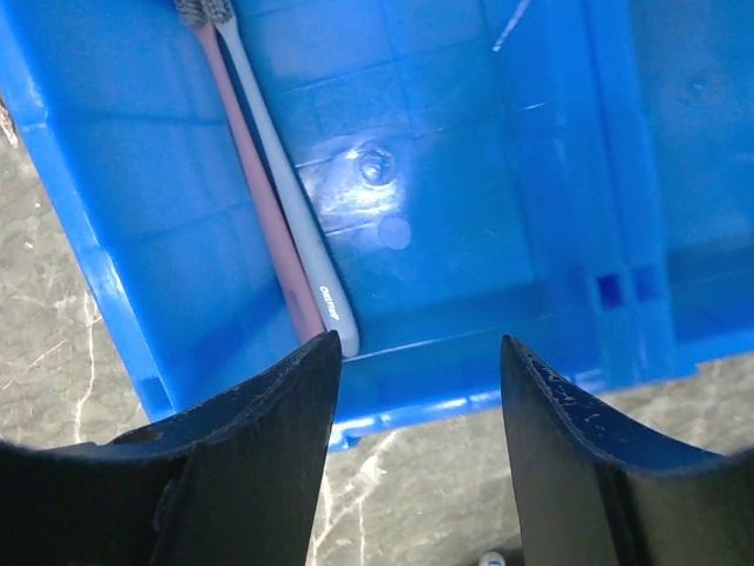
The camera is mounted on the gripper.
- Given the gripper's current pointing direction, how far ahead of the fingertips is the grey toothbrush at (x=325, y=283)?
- 7.9 centimetres
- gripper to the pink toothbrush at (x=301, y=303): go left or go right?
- left
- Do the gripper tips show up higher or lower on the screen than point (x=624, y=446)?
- higher
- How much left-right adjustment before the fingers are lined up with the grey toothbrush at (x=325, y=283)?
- 5.1 centimetres to the left
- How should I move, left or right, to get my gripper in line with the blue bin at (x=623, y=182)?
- right
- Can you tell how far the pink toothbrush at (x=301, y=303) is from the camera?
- 25.5 centimetres
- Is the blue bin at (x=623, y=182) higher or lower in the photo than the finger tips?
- higher
